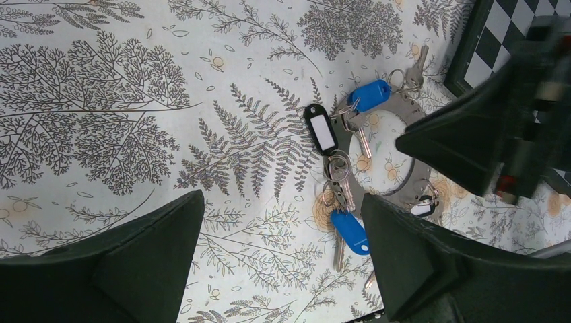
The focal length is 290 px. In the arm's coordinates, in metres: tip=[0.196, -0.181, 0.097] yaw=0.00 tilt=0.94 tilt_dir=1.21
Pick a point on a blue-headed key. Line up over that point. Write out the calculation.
Blue-headed key: pixel (345, 223)
Spot straight below the gripper: (235, 186)
Offset right in the picture ≈ 0.096 m
Offset up in the picture ≈ -0.035 m
Picture right, in the arm's axes = (cos(yaw), sin(yaw)) = (cos(0.00), sin(0.00)) = (1.000, 0.000)
Picture up, in the arm's axes = (-sin(yaw), cos(yaw)) = (0.000, 1.000)
Move = offset right * picture right + offset up * picture up = 0.096 * (1.000, 0.000) + (-0.035) * (0.000, 1.000) = (0.096, -0.035) m
Target = tip + move = (0.196, -0.181) + (0.096, -0.035) = (0.292, -0.216) m
Length of the move = sqrt(0.096^2 + (-0.035)^2) = 0.102 m
Lined up before moving (within 0.02 m)? 0.102 >= 0.02, so no
